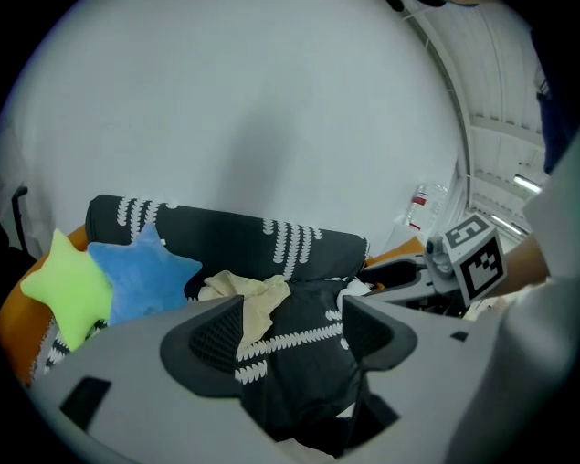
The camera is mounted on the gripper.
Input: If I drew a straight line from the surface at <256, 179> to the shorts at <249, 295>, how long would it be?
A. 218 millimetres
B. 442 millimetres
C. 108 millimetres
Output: B.
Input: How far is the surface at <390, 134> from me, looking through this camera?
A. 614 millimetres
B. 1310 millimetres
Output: A.
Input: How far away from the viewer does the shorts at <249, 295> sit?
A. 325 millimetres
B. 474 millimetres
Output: B.
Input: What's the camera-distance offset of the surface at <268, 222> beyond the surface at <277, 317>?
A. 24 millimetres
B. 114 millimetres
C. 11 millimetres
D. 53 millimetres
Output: B.
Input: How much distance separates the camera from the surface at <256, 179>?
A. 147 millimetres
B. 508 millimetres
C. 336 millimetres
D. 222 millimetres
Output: B.
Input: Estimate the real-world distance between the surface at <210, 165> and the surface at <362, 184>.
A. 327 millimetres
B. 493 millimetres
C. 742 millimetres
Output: C.
